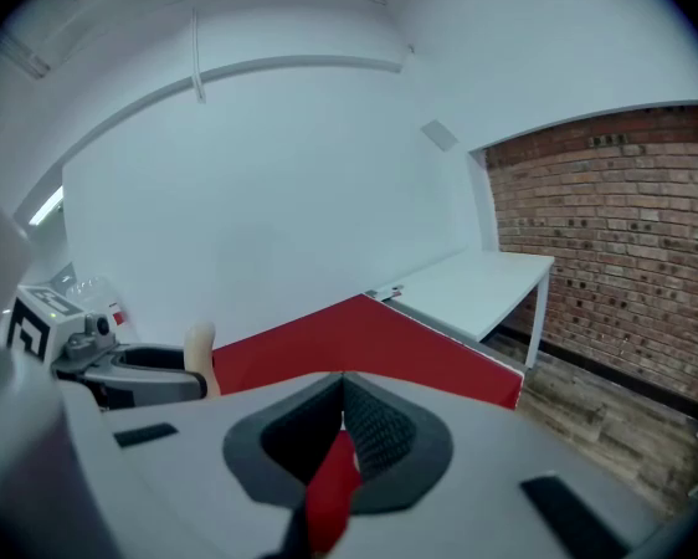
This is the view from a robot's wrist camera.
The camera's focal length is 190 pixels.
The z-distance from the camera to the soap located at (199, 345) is 13 centimeters.
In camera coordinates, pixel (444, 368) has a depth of 42 centimeters.
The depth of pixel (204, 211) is 72 centimeters.
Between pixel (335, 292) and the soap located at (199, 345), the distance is 88 centimeters.
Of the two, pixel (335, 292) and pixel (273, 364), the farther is pixel (335, 292).
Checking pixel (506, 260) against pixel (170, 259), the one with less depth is pixel (170, 259).
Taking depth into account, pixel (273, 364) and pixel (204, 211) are 76 centimeters apart.
